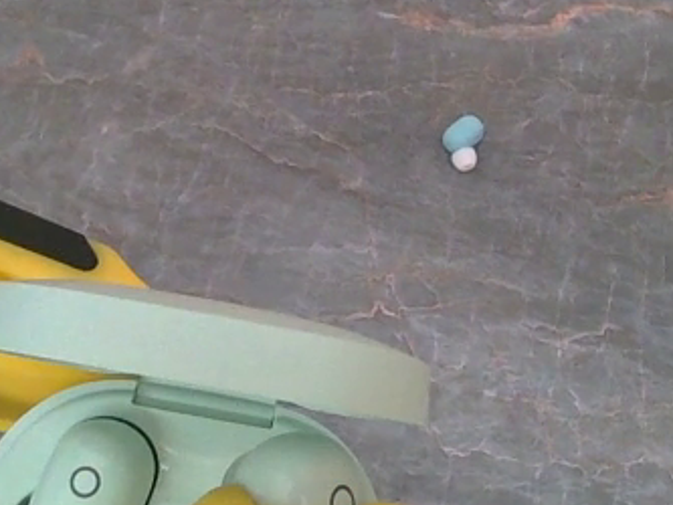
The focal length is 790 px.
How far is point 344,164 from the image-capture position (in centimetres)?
41.5

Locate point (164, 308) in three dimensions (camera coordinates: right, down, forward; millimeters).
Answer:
(-19, 6, 88)

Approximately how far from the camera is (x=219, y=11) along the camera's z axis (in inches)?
18.21

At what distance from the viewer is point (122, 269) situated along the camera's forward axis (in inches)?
5.17

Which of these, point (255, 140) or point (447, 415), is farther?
point (255, 140)

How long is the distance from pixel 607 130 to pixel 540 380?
12.9 centimetres

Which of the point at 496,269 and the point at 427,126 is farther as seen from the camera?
the point at 427,126

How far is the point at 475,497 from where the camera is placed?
35.1cm

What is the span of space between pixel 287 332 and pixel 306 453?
0.050 ft

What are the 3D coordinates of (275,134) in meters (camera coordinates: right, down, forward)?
(-0.033, -0.064, 0.429)

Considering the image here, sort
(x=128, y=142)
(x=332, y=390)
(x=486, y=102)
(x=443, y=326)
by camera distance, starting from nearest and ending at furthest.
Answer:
(x=332, y=390)
(x=443, y=326)
(x=486, y=102)
(x=128, y=142)

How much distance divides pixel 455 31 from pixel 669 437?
230mm

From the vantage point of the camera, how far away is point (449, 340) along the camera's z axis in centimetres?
37.6

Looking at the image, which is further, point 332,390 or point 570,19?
point 570,19

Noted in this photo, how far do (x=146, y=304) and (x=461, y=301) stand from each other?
303 mm

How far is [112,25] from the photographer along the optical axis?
0.476 metres

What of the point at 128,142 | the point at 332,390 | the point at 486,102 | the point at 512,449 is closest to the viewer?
the point at 332,390

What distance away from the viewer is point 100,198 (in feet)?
1.440

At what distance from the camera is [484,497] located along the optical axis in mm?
351

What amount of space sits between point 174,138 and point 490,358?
21.1 centimetres

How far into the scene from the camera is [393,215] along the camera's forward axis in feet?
1.315

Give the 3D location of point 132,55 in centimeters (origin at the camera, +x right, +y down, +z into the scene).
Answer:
(-12.1, -11.7, 46.5)

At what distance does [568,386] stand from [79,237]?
10.99 inches
